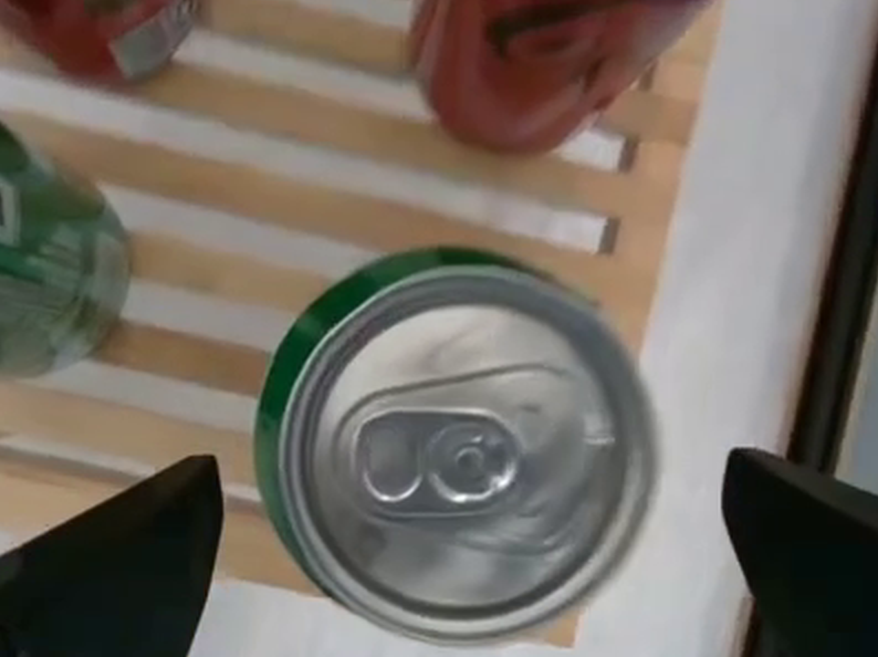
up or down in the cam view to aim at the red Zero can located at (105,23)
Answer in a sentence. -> I'd say up.
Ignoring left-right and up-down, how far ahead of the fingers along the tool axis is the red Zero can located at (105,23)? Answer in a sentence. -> That'd be 99 mm.
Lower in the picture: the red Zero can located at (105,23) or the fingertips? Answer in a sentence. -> In the picture, the fingertips appear lower than the red Zero can located at (105,23).
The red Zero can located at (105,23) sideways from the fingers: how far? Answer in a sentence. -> It comes to 84 mm left.
